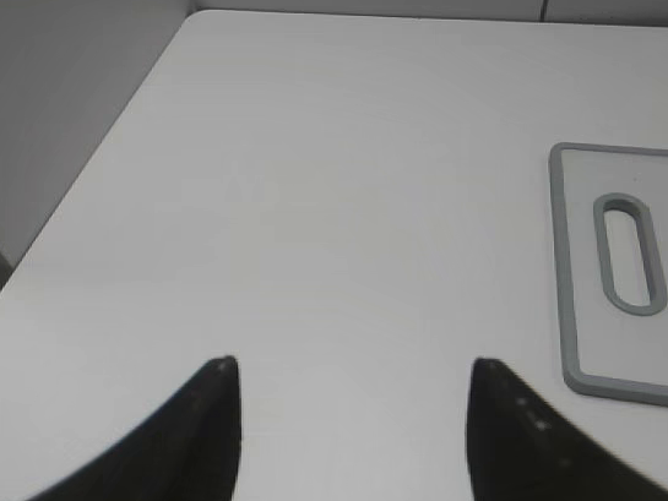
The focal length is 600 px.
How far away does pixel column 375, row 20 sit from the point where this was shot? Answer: approx. 0.667 m
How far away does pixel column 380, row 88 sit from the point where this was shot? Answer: approx. 0.580 m
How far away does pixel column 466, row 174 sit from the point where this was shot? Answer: approx. 0.495 m
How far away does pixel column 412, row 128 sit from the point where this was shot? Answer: approx. 0.540 m
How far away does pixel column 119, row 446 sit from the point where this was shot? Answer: approx. 0.085 m
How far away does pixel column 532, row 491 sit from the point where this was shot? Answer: approx. 0.086 m
